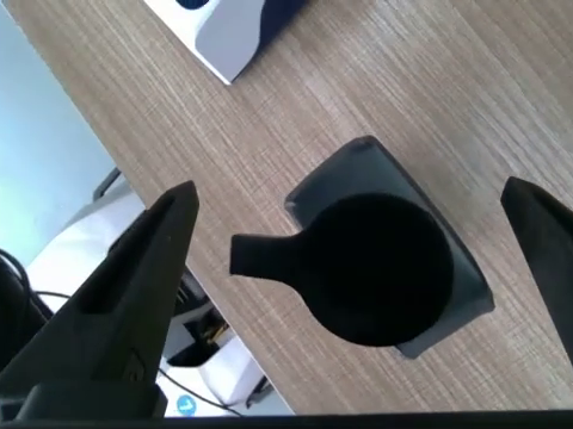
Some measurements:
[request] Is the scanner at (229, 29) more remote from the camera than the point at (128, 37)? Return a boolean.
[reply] False
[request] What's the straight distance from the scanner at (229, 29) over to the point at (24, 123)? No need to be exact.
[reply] Between the scanner at (229, 29) and the point at (24, 123), the distance is 1429 millimeters.
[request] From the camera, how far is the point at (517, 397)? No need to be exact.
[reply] From the viewpoint of this photo, the point at (517, 397) is 188 millimeters away.
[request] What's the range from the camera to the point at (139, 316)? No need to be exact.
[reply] Looking through the camera, the point at (139, 316) is about 83 millimeters away.
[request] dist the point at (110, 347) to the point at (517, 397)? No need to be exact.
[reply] A straight line from the point at (110, 347) to the point at (517, 397) would be 201 millimeters long.
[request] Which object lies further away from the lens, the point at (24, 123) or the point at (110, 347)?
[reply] When the point at (24, 123) and the point at (110, 347) are compared by camera distance, the farther is the point at (24, 123).
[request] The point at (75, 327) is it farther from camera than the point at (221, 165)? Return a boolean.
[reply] False
